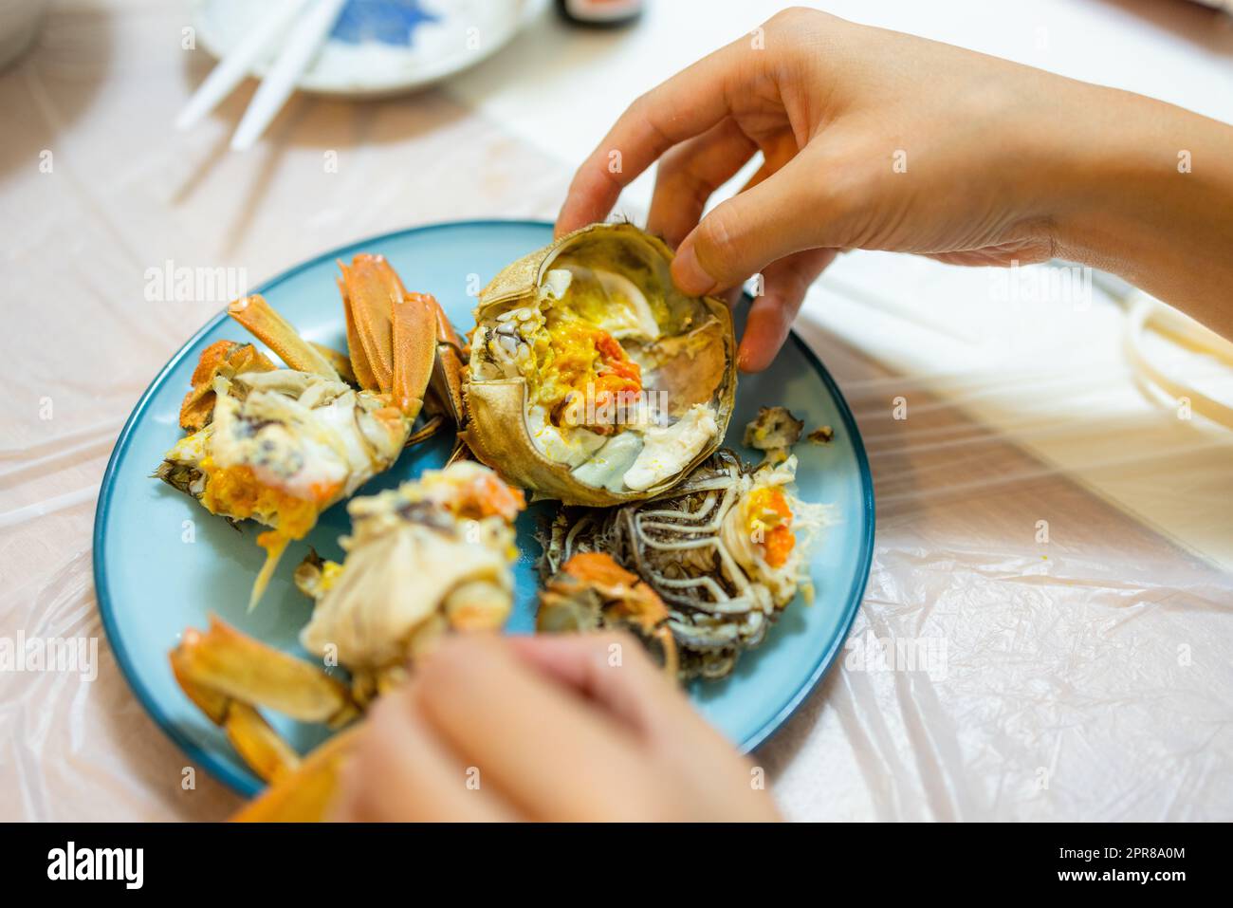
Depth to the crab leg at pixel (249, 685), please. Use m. 0.26 metres
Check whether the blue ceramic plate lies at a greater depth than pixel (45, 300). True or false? false
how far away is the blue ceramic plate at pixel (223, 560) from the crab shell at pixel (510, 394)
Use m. 0.09 metres
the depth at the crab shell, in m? 0.30 metres
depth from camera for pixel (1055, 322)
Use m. 0.40 metres
